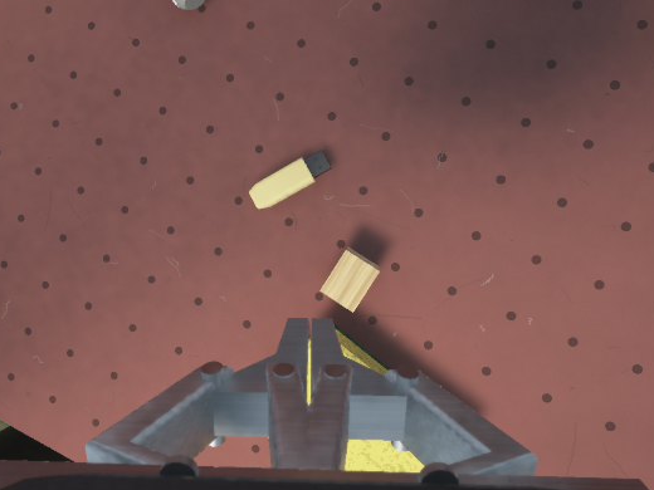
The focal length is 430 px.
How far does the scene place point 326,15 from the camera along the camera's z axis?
245 millimetres

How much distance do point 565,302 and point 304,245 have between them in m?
0.146

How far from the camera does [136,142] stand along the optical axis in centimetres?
26.1

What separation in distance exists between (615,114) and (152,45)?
0.271 m

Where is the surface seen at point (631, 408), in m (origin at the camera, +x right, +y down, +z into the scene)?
(0.161, 0.086, 0.244)

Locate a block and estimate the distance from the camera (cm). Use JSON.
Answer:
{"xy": [350, 279], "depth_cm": 22.9}

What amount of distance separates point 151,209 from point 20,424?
172mm

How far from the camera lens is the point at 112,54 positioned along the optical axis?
0.259 metres

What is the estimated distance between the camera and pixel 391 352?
25.4cm

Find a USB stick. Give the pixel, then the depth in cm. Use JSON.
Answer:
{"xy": [289, 180], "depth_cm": 24.3}

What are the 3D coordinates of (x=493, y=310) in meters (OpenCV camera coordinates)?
(0.092, 0.036, 0.247)

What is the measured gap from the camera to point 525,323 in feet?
0.807

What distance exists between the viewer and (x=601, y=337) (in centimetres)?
24.3

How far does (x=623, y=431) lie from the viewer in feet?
0.803

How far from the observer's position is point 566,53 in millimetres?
235

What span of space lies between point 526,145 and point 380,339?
136 millimetres
